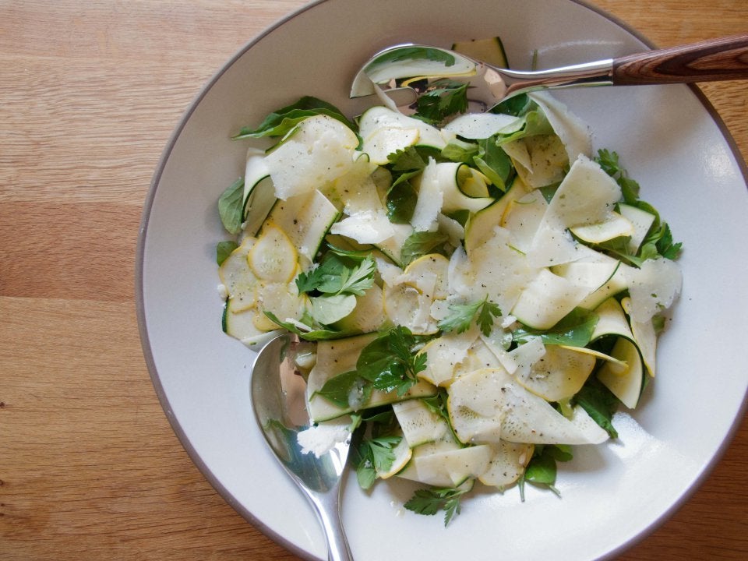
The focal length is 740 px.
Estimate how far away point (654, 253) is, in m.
0.36
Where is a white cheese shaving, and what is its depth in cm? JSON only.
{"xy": [322, 438], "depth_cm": 35.9}
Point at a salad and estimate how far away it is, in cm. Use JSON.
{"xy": [450, 283], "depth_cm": 36.4}
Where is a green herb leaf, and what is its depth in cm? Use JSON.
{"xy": [293, 118], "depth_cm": 37.4}
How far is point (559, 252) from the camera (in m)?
0.36
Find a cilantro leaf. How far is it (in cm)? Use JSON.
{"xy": [436, 502], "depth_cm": 35.7}
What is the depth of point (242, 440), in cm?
36.5
